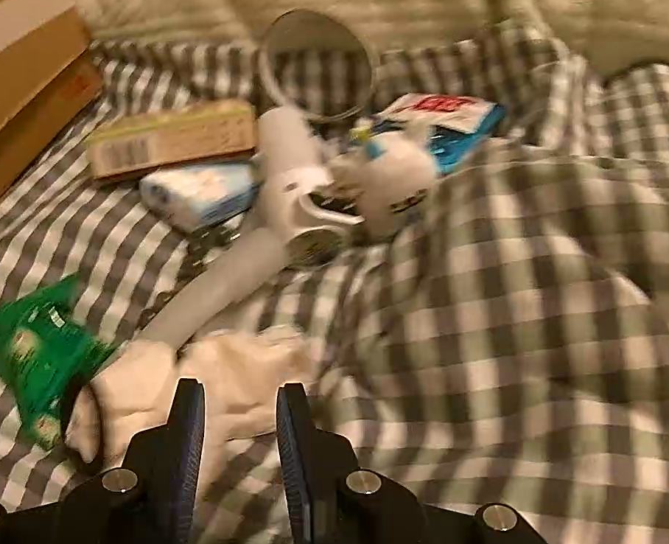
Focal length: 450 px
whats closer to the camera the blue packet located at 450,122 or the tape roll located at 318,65 The blue packet
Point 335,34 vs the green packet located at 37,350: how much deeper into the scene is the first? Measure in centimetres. Roughly 11.6cm
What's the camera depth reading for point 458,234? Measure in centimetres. Roughly 15.6cm
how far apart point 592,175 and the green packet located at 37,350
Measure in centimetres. Roughly 23.0cm
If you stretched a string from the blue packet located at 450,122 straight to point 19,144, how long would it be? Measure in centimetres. Roughly 26.9cm
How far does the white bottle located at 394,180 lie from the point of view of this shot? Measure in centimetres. Roughly 19.7cm
